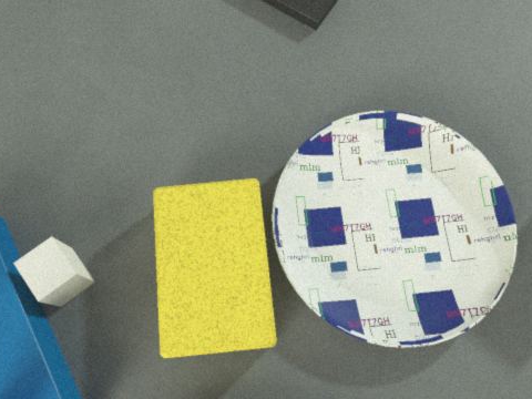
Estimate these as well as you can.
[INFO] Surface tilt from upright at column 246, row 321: 90°
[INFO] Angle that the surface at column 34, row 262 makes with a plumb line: 90°
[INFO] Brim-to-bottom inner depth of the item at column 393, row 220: 0.014 meters
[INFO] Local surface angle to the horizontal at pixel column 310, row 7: 0°
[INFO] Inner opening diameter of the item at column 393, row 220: 0.153 meters
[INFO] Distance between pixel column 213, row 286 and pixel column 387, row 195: 0.135 meters
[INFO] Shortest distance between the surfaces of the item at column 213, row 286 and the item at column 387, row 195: 0.006 meters
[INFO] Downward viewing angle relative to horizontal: 73°
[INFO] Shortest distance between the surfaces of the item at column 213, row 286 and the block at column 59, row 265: 0.045 meters
